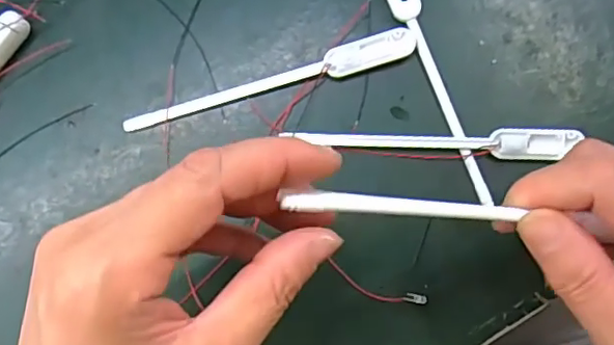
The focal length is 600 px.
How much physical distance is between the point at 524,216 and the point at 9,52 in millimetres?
245

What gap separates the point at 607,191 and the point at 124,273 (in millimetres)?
159

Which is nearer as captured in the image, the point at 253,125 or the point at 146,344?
the point at 146,344

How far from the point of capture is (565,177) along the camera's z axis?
212 millimetres

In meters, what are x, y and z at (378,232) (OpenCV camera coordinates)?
(0.034, 0.029, 0.288)

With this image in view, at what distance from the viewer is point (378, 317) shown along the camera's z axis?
0.945 ft

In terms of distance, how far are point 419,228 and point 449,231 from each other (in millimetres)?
14

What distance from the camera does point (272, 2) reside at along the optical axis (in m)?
0.304

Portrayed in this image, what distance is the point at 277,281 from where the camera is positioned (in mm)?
191

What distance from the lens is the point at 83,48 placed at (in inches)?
11.70

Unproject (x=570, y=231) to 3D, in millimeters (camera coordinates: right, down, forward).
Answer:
(93, 21, 212)

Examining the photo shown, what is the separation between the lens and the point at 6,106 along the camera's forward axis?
0.294 meters

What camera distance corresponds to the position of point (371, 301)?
0.949ft

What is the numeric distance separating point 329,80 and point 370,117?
28mm

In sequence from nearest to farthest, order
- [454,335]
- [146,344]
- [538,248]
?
1. [146,344]
2. [538,248]
3. [454,335]

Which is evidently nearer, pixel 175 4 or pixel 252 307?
pixel 252 307

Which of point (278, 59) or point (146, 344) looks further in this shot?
point (278, 59)

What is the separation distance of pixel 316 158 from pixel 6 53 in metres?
0.187

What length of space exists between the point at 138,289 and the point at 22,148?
0.552 ft

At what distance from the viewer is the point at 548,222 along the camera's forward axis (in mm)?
215

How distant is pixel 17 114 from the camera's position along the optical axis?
0.294 meters

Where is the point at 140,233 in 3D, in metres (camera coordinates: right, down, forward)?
(-0.045, 0.016, 0.162)

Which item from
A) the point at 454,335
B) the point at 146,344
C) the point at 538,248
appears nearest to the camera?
the point at 146,344
